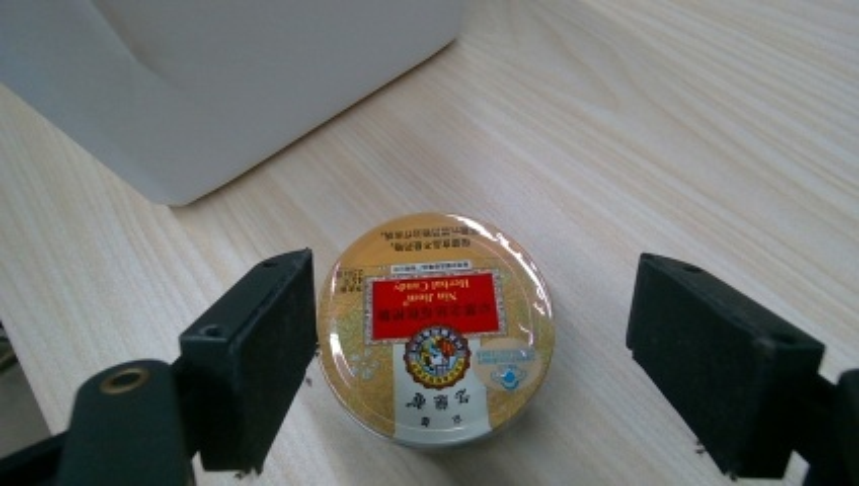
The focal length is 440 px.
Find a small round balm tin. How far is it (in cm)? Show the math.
Position in the image: (436, 331)
Edges: (421, 215), (448, 445)
Apparent span = sqrt((448 - 421)^2 + (445 - 215)^2) = 232 px
Physical span: about 7.0 cm
Distance = focal length * physical span / apparent span = 440 * 7.0 / 232 = 13.3 cm
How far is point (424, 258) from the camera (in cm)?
14.0
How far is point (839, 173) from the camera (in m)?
0.172
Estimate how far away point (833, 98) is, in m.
0.188
